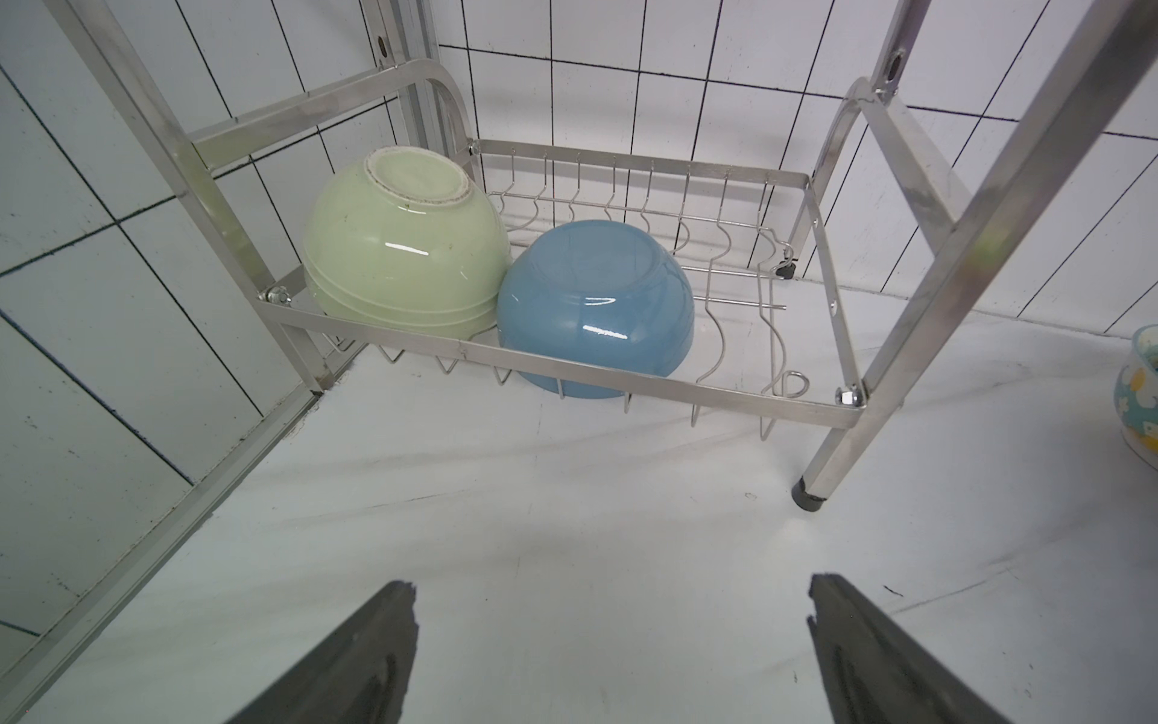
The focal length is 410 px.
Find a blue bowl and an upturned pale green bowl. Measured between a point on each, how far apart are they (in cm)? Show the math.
Blue bowl: pixel (596, 308), depth ≈ 18.3 cm
Upturned pale green bowl: pixel (401, 244), depth ≈ 18.4 cm
Offset in the image plane ≈ 9.3 cm
Depth offset = 18.4 - 18.3 = 0.1 cm
Straight-line distance = √(offset in the image plane² + depth offset²) = √(9.3² + 0.1²) = 9.3 cm
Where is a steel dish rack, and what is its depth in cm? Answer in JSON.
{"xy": [626, 376], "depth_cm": 17.6}
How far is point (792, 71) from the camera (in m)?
0.288
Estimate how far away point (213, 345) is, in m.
0.241
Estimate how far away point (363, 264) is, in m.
0.183
